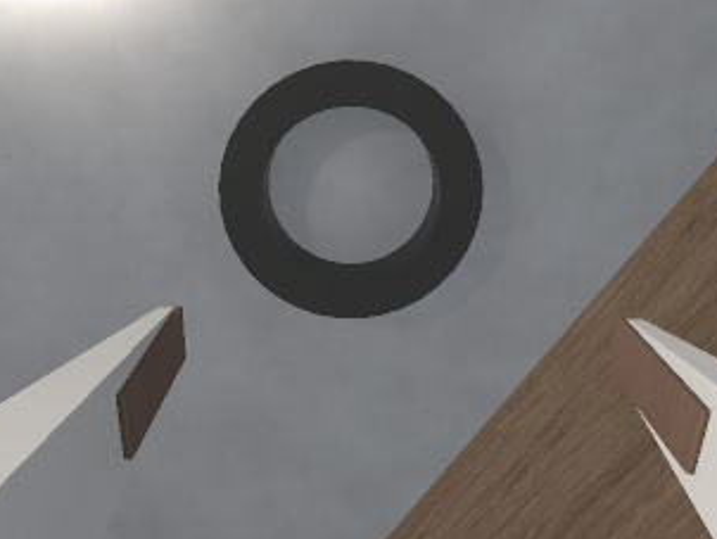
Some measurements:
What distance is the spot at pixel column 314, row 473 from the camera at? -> It's about 12.9in away.
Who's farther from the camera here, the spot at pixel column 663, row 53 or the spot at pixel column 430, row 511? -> The spot at pixel column 430, row 511 is the more distant one.
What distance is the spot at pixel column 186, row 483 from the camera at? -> It's 12.9in away.
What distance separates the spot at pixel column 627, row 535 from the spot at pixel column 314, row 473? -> Approximately 48.7in.
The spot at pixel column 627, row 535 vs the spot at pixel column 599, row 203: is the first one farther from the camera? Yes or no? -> yes
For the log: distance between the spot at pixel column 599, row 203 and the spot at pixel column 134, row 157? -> About 8.5in apart.
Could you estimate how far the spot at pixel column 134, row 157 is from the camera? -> The camera is 10.5in from the spot at pixel column 134, row 157.
